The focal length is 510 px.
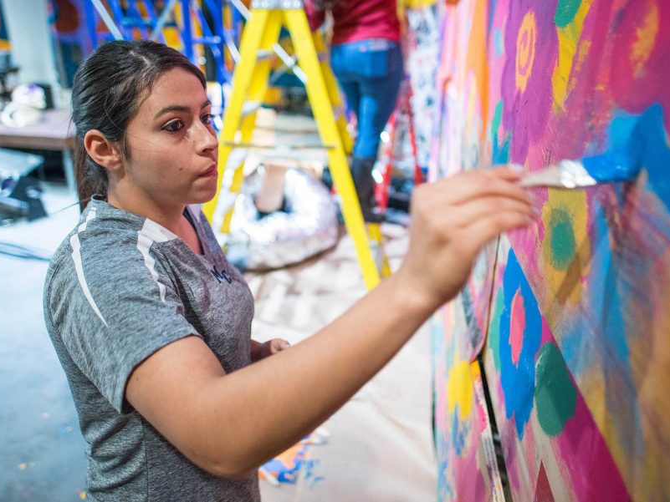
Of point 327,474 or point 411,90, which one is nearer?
point 327,474

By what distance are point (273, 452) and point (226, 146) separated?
1753 mm

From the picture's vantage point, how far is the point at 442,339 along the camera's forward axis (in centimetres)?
175

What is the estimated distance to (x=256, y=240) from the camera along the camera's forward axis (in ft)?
8.56

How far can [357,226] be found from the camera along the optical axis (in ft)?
7.03

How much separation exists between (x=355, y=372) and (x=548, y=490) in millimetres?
319

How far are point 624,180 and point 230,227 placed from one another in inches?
92.8

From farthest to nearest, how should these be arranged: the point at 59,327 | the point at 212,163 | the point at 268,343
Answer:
the point at 268,343 → the point at 212,163 → the point at 59,327

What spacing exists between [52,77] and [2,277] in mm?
5183

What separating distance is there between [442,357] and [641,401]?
1.29 metres

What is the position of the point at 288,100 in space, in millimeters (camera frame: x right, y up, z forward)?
(-582, 1870, 6267)

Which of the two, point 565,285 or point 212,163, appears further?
point 212,163

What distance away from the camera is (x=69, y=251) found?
671 millimetres

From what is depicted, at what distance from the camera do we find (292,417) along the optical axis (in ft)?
1.49

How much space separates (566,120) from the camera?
1.94ft

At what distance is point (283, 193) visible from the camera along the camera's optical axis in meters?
3.05

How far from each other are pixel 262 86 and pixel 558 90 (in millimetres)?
1767

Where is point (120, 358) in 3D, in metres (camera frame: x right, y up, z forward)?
(-0.23, -0.12, 0.54)

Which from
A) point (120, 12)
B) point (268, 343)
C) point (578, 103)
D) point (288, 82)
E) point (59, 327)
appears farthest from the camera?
point (288, 82)

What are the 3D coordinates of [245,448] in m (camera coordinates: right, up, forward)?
(-0.08, -0.18, 0.46)

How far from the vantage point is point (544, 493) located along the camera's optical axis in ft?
1.98

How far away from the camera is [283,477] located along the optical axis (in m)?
1.53
